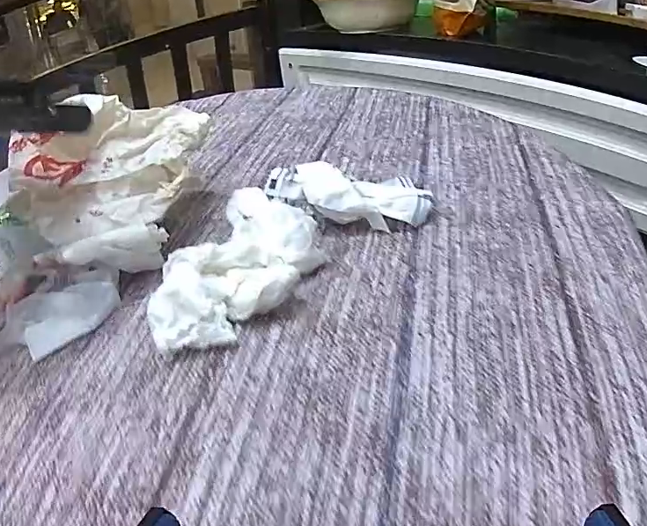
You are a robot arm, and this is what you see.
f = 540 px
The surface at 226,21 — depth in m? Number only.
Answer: 1.469
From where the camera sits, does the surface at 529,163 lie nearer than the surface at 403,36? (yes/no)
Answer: yes
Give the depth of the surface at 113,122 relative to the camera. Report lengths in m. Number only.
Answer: 0.336
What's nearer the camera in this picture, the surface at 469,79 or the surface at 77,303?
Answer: surface at 77,303
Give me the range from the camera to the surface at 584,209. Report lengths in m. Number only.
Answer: 0.307
